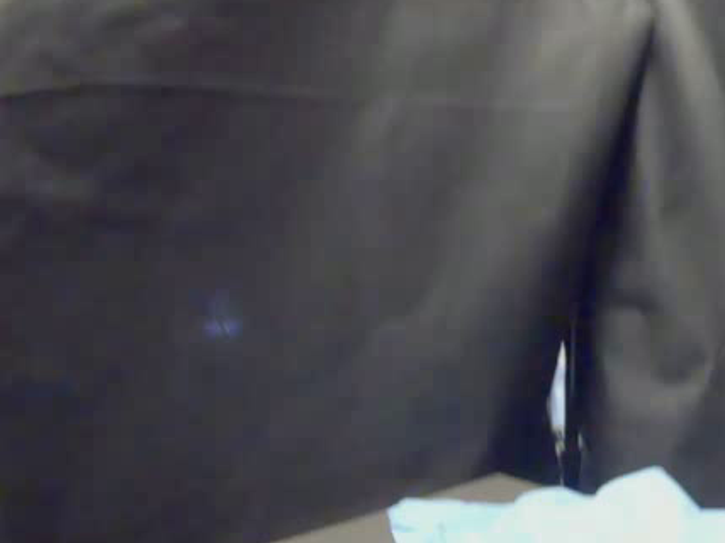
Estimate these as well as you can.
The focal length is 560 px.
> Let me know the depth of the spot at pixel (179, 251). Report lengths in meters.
0.400 m
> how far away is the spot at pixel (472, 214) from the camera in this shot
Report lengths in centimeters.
46.6 cm
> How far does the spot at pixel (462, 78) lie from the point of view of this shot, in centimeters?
47.6 cm
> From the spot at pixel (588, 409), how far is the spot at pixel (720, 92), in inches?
16.6 in
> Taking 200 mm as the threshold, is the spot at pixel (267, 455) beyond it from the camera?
yes
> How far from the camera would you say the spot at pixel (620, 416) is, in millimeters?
506 mm
